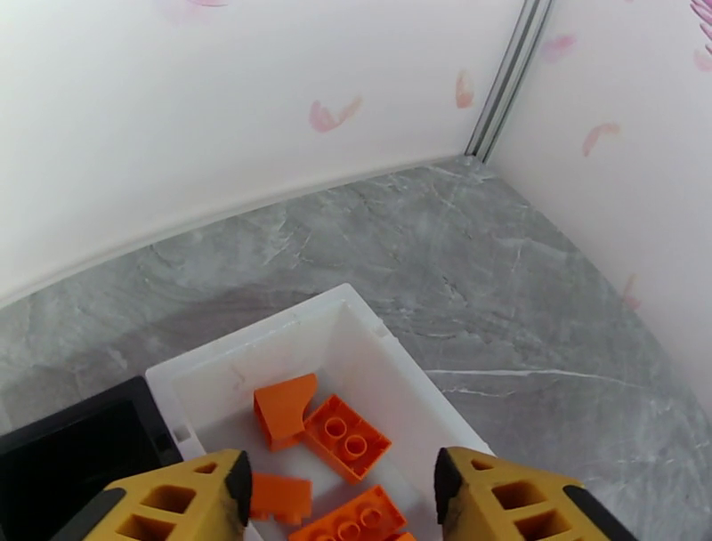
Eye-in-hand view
Since the small orange lego at x=339, y=434 won't move, the black tray at x=58, y=461 must go to the right in the image to meet it.
Relative to the black tray at x=58, y=461, the small orange lego at x=339, y=434 in camera depth is farther.
